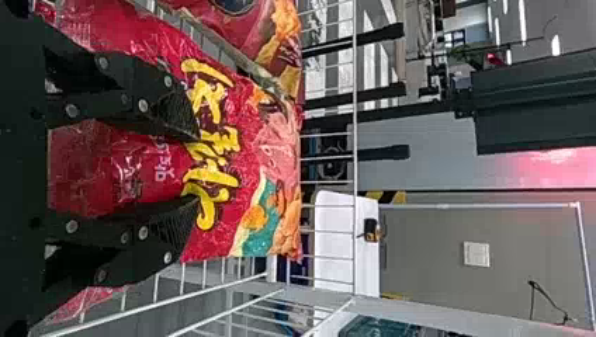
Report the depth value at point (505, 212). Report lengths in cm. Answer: 162.5
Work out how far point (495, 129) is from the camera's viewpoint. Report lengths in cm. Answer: 110.7
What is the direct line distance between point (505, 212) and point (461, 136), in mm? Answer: 496
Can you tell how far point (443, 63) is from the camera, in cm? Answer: 844.2
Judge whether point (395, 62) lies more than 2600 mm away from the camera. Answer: yep
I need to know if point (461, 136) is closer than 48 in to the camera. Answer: nope
